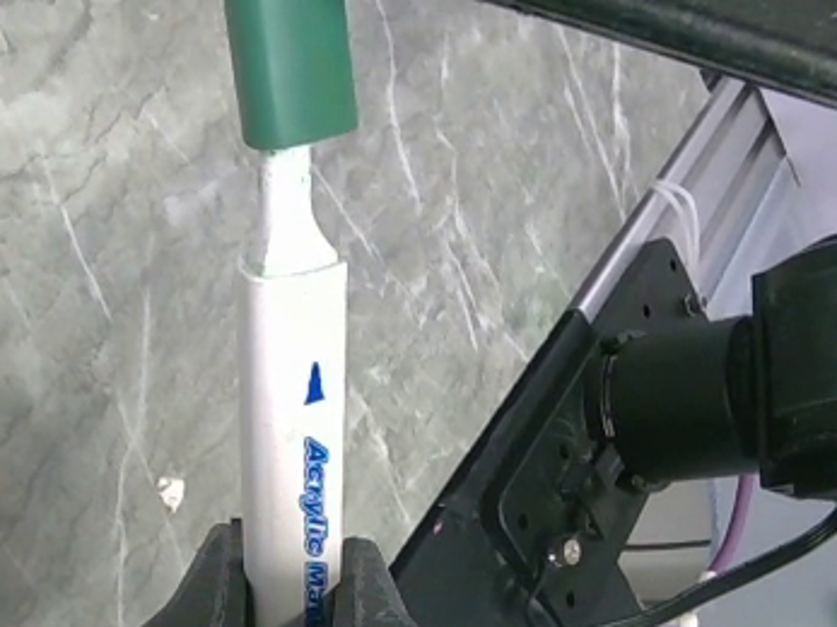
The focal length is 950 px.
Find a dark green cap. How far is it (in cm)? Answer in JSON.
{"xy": [288, 27], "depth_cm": 9.2}
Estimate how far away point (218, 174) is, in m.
0.281
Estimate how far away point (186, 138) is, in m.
0.274
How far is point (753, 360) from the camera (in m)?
0.340
